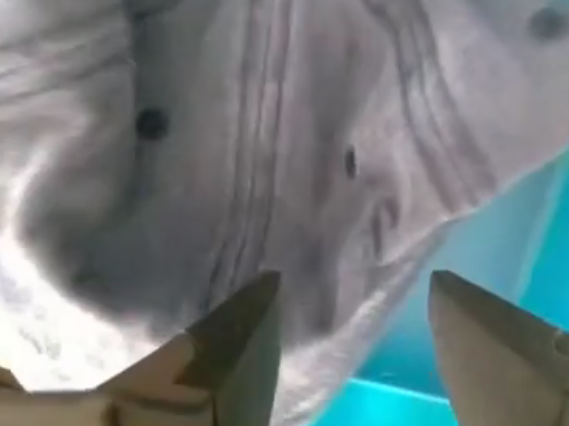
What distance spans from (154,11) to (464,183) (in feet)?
0.345

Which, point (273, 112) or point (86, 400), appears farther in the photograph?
point (273, 112)

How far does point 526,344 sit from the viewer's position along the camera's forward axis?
0.070 meters

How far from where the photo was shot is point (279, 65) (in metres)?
0.151

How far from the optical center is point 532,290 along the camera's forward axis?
0.180 meters

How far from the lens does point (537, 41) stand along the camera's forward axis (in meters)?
0.130

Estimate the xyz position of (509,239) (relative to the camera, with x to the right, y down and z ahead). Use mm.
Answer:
(81, 10, 177)

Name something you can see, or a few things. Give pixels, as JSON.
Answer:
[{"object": "grey hat", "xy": [247, 127]}]

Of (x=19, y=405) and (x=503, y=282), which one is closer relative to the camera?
(x=19, y=405)

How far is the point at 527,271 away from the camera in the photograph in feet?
0.594

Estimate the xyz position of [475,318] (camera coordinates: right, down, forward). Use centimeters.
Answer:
(3.1, 1.7, 8.1)

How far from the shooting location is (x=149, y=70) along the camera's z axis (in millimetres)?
161

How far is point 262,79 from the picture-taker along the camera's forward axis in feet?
0.505

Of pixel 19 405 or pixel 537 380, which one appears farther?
pixel 537 380

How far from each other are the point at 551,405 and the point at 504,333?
1.5cm

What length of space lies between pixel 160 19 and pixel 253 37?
0.097ft

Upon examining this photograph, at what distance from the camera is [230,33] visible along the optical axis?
0.151 m
